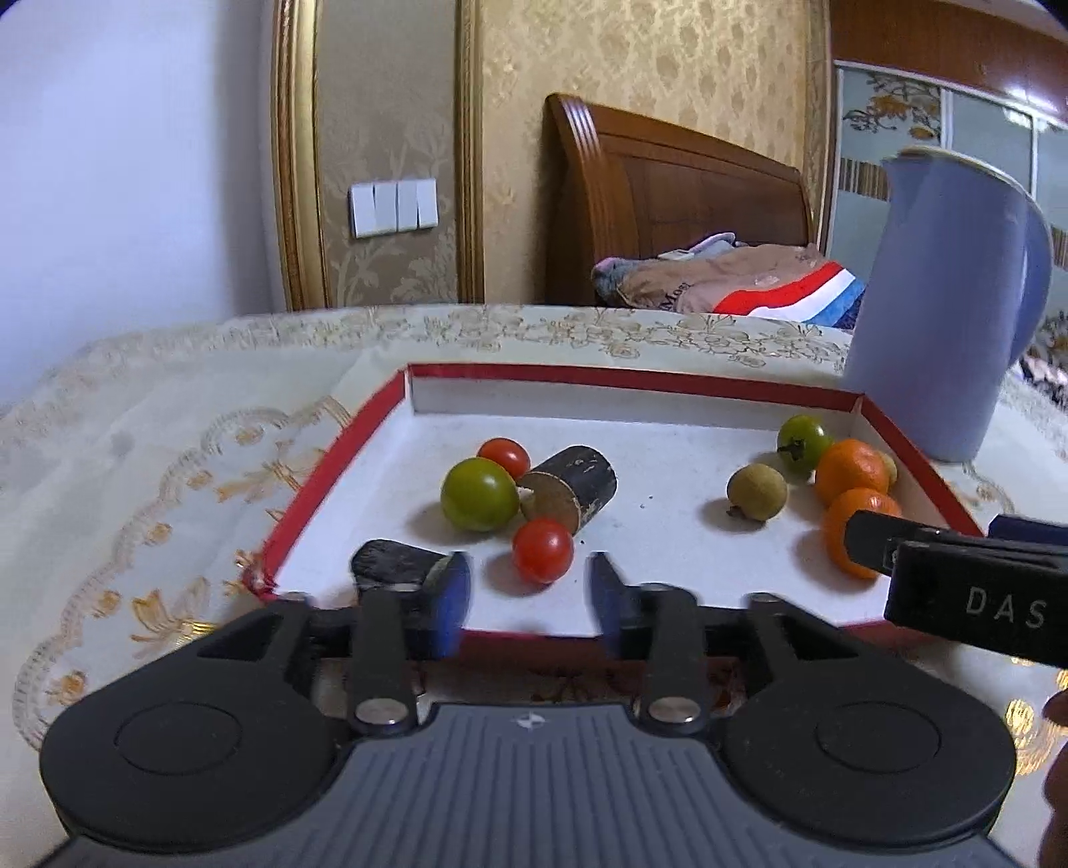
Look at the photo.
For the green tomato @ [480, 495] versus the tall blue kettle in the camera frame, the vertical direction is down.
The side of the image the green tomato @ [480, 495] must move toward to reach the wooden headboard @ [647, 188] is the right.
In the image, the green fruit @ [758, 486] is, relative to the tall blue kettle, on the left.
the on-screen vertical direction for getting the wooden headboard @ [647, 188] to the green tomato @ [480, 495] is down
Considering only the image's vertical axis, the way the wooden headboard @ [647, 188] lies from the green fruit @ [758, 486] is up.
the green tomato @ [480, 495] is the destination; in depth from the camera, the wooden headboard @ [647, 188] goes closer
